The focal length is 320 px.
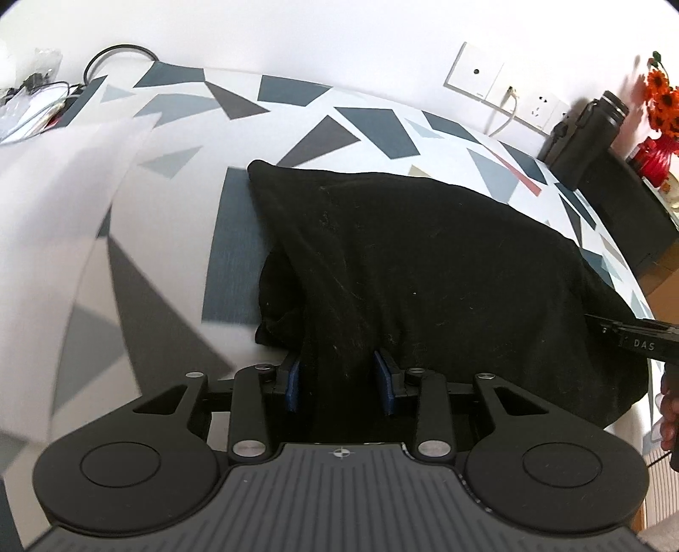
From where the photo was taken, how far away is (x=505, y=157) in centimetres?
46.9

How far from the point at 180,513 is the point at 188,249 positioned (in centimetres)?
17.2

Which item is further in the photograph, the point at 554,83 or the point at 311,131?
the point at 554,83

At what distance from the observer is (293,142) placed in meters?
0.290

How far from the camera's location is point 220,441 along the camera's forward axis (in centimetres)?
12.0

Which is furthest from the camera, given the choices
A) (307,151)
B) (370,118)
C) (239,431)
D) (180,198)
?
(370,118)

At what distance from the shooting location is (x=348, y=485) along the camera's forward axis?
48 mm

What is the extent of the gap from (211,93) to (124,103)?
0.115 metres

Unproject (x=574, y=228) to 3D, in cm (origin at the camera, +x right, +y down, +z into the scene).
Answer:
(38.0, -8.1, 40.9)

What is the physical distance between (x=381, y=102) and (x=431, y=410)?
47.8 centimetres

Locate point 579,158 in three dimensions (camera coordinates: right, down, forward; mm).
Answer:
(493, -248, 481)

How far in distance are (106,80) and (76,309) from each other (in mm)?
387

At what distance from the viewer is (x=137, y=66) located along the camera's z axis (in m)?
0.318

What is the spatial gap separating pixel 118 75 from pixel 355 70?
36.7cm

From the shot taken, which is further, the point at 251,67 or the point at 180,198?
the point at 251,67

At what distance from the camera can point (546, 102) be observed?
0.456 m

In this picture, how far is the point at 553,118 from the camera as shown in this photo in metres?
0.485

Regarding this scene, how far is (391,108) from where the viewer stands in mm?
430

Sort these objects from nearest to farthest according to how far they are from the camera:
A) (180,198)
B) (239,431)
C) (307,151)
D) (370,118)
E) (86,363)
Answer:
(239,431), (86,363), (180,198), (307,151), (370,118)

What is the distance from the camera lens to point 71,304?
134 millimetres

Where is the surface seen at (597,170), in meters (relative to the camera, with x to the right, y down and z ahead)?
(0.590, -0.248, 0.516)

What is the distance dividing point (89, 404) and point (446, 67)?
59.1 cm

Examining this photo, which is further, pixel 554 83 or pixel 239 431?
pixel 554 83
